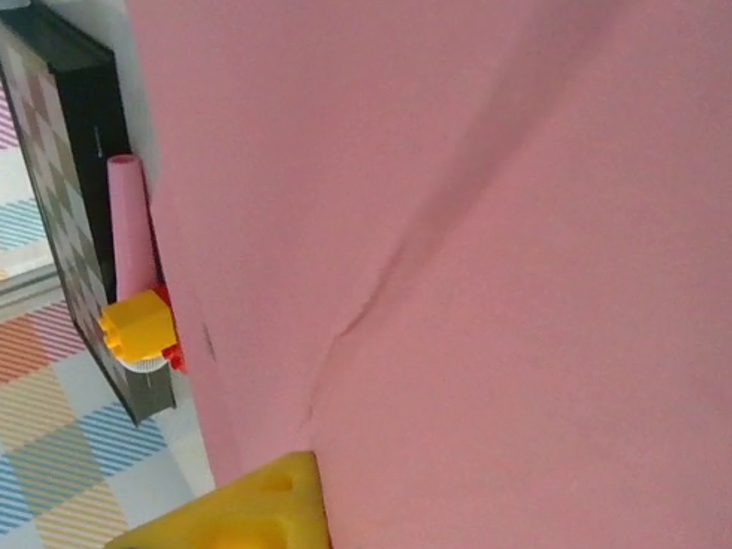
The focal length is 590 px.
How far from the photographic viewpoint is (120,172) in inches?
15.32

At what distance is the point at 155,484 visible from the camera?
0.723 metres

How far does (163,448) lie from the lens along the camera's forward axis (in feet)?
2.456

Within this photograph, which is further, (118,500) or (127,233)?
(118,500)

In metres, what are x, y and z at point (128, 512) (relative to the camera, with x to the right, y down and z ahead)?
(-0.288, 0.290, 0.696)

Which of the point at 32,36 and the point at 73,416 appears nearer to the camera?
the point at 32,36

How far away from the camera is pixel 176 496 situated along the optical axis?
28.49 inches

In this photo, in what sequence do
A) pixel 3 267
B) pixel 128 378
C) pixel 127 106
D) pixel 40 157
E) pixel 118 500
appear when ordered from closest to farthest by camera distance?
pixel 127 106 < pixel 40 157 < pixel 128 378 < pixel 118 500 < pixel 3 267

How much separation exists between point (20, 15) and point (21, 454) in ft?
1.707

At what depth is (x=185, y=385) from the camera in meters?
0.520

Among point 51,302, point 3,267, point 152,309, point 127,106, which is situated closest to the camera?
point 127,106

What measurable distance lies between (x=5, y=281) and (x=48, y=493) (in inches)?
11.53

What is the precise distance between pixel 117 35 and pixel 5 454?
1.881ft

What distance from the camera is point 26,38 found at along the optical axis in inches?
15.17

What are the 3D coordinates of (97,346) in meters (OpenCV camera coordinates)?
(-0.274, 0.074, 0.579)

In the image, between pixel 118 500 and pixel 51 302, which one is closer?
pixel 118 500

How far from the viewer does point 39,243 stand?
752 millimetres

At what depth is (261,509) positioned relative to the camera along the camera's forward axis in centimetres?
7.2

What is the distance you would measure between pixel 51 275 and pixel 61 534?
1.135 ft

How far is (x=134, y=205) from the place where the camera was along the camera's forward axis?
1.327 ft

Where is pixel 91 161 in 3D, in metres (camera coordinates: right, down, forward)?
(-0.189, -0.078, 0.389)

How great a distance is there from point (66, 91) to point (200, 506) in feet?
1.184

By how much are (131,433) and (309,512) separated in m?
0.760
